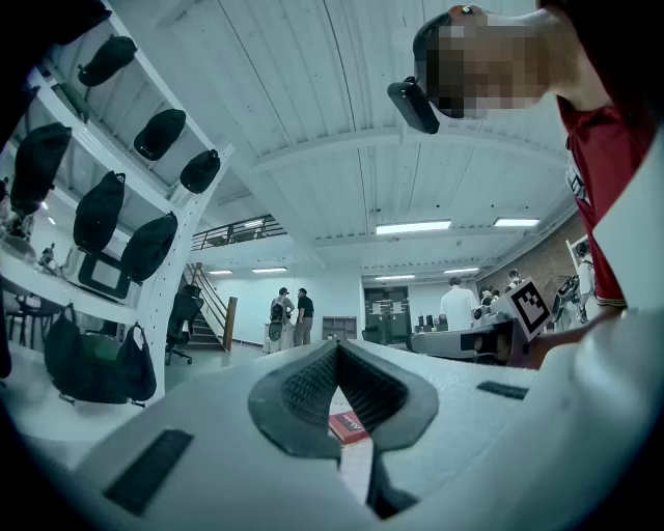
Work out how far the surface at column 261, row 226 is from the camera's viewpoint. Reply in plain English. The range from the camera to the surface at column 261, row 226 is 4.30 meters.
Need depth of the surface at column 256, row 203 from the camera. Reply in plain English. The depth of the surface at column 256, row 203 is 4.24 meters.
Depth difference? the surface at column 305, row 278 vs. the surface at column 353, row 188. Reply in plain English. With the surface at column 353, row 188 set to zero depth, the surface at column 305, row 278 sits at 2.34 meters.
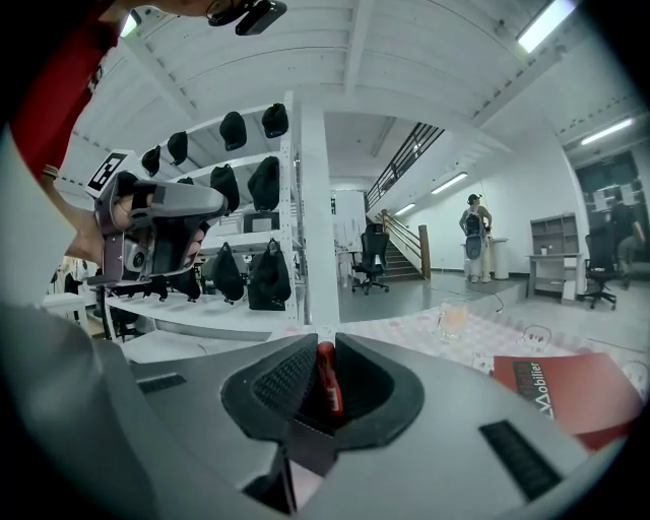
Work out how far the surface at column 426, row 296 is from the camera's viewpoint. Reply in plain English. The range from the camera to the surface at column 426, row 296 is 2.09 meters.
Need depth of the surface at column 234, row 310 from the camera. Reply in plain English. The depth of the surface at column 234, row 310 is 0.86 meters.
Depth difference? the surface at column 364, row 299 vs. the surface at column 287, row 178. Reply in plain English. With the surface at column 287, row 178 set to zero depth, the surface at column 364, row 299 sits at 1.70 meters.
